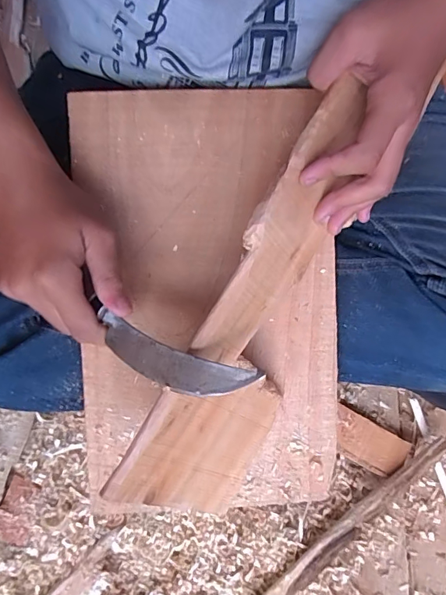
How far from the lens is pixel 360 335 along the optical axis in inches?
14.42

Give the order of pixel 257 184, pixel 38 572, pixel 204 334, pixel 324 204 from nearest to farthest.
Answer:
1. pixel 204 334
2. pixel 324 204
3. pixel 257 184
4. pixel 38 572

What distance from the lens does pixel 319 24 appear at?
310 mm

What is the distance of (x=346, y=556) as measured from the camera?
1.560 ft

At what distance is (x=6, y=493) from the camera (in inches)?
18.62

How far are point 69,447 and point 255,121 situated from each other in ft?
1.259

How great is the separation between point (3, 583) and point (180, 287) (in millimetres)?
367

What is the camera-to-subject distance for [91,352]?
0.354m

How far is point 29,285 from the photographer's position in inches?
10.83

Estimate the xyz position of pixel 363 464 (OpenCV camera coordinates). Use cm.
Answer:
(15.3, 18.2, 49.2)

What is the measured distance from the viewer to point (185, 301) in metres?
0.353

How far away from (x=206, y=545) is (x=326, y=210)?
1.225 ft

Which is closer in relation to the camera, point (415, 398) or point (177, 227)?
point (177, 227)

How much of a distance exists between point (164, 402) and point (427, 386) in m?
0.233

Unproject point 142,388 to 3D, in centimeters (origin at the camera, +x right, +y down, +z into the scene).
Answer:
(-6.3, 7.2, 35.5)

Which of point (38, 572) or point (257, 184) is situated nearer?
point (257, 184)

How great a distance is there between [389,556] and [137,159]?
46.9 centimetres

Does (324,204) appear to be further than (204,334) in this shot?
Yes

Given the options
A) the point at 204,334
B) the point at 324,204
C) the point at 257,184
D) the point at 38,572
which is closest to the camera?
the point at 204,334

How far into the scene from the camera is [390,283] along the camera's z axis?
34.7 cm

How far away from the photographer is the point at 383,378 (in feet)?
1.286

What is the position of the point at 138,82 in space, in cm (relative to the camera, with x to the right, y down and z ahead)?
(-7.1, -18.0, 37.8)

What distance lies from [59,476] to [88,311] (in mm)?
284
